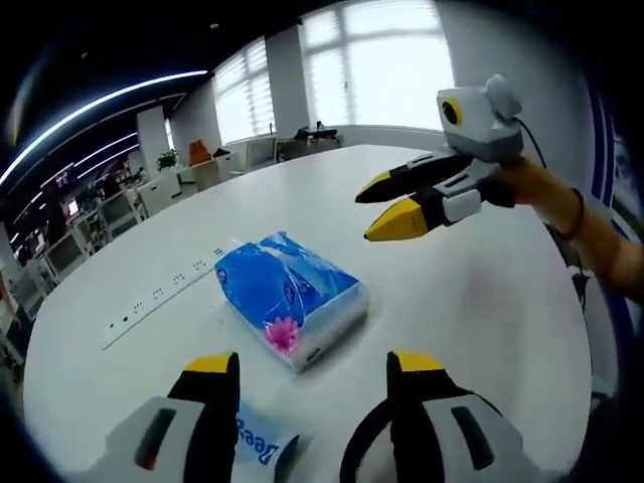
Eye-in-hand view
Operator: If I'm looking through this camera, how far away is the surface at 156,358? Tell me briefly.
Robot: The distance between the lens and the surface at 156,358 is 16.4cm.
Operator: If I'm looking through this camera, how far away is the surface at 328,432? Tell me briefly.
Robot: The distance between the lens and the surface at 328,432 is 11.7cm.
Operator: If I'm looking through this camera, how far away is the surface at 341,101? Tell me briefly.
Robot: The distance between the lens and the surface at 341,101 is 213.0cm.
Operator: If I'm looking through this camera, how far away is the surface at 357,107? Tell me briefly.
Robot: The distance between the lens and the surface at 357,107 is 204.5cm.
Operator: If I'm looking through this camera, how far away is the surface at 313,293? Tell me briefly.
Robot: The distance between the lens and the surface at 313,293 is 16.1cm.
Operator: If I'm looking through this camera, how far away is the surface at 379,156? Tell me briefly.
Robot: The distance between the lens and the surface at 379,156 is 101.3cm.
